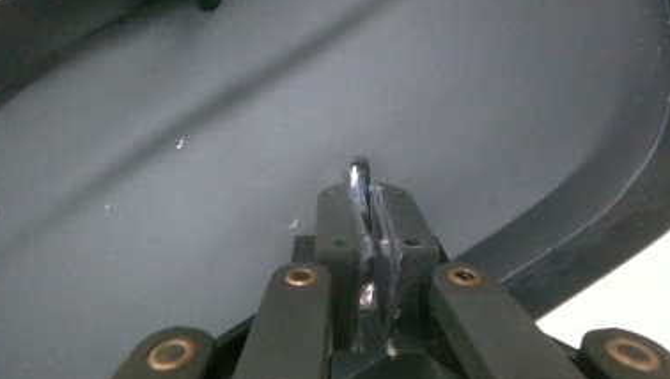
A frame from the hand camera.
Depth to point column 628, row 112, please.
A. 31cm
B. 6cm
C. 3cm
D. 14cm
D
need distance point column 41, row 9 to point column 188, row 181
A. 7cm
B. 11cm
A
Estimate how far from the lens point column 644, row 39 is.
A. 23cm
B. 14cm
B
